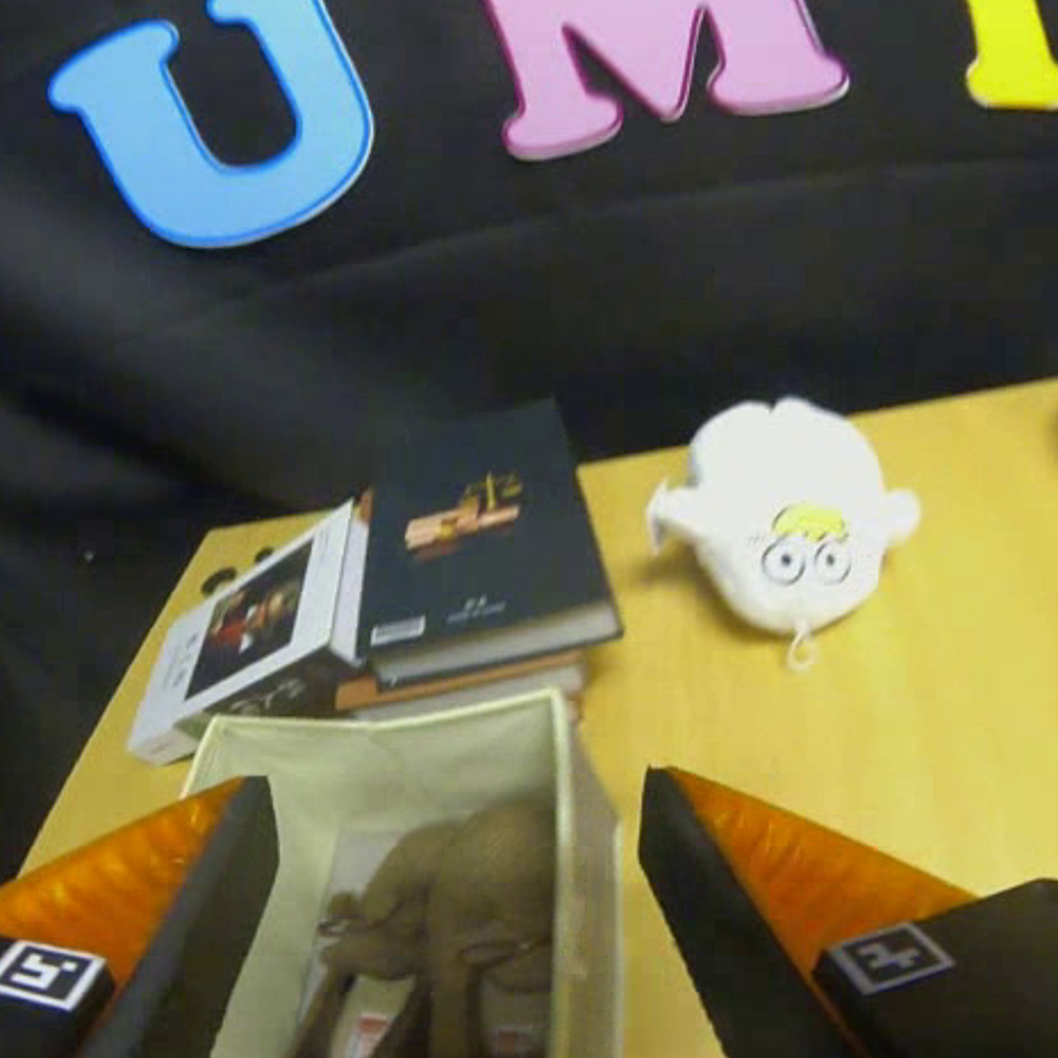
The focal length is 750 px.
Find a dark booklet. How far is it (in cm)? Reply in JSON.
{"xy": [488, 592], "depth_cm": 47.0}
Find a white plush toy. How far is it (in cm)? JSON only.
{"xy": [790, 517], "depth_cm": 46.4}
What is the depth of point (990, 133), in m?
0.558
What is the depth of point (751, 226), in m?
0.669
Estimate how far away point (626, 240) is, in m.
0.692
